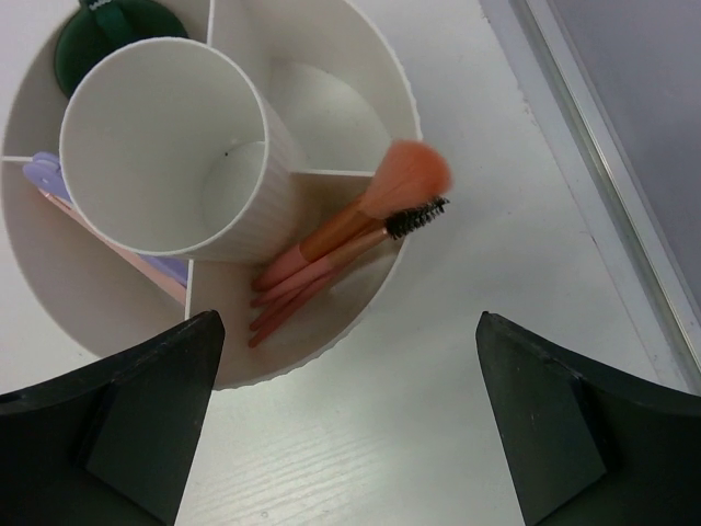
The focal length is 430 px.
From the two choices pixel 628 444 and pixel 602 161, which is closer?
pixel 628 444

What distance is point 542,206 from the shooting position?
221 millimetres

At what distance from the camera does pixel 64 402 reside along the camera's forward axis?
0.235ft

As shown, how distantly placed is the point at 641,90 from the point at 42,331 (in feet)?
1.175

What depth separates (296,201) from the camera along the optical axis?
0.494 feet

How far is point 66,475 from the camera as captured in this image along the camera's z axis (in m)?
0.070

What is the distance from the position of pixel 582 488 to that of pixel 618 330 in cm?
16.3

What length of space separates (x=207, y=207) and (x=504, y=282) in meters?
0.151

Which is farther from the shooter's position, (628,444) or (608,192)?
(608,192)

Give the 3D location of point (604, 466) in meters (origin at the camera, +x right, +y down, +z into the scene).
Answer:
(0.044, 0.035, 0.073)

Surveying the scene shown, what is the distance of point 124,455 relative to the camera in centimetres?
8.7

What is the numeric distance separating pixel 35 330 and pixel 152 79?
189mm

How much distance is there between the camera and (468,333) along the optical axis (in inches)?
8.73

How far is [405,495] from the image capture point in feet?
0.728

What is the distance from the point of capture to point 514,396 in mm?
114

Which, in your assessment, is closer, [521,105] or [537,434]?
[537,434]

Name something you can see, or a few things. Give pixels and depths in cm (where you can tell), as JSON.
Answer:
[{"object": "white divided bowl", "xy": [348, 294]}, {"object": "green disc", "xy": [89, 56], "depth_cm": 15.5}, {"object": "lilac stick", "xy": [49, 176], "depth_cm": 14.6}, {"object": "tall white cup", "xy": [165, 144], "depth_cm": 15.7}]

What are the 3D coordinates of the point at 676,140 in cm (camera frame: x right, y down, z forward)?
(17.2, -6.3, 22.2)
